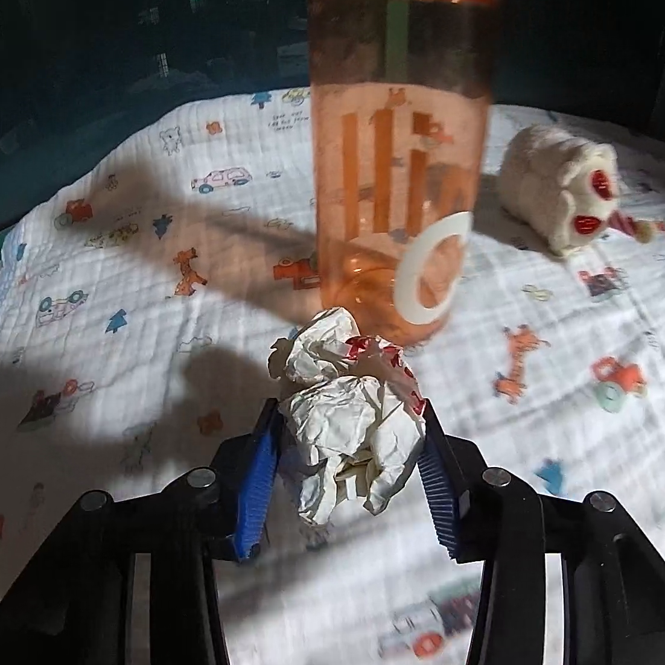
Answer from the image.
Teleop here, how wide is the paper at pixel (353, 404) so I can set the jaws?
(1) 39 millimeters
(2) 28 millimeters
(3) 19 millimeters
1
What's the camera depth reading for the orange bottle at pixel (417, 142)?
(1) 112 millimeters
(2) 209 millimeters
1
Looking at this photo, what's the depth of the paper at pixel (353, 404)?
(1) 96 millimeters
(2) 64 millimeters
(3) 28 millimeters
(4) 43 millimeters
1
